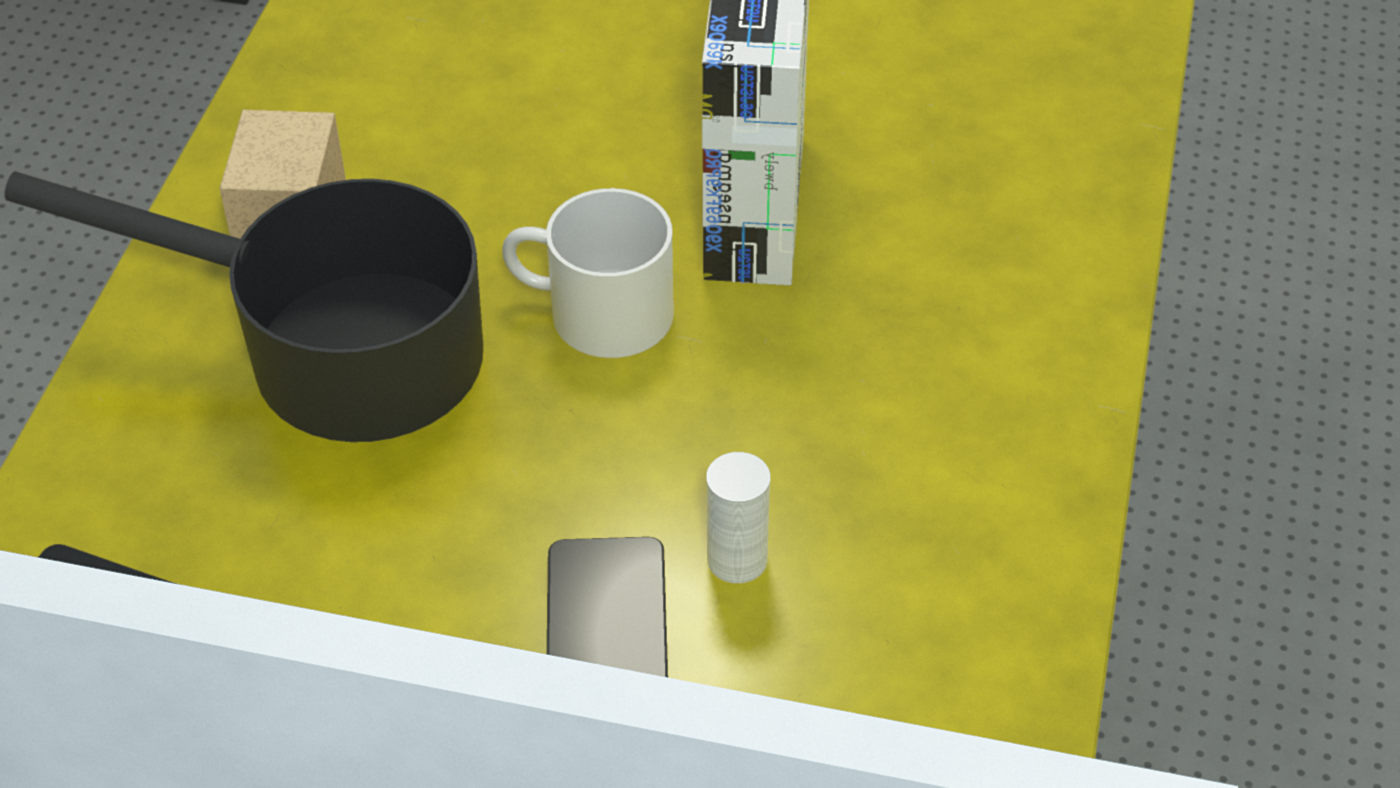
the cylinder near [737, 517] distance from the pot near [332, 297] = 0.40 m
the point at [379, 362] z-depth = 1.48 m
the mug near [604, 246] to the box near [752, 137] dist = 0.16 m
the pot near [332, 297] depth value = 1.63 m
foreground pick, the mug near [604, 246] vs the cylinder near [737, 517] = the cylinder
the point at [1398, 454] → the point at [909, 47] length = 0.89 m
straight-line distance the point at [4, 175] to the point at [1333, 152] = 1.63 m
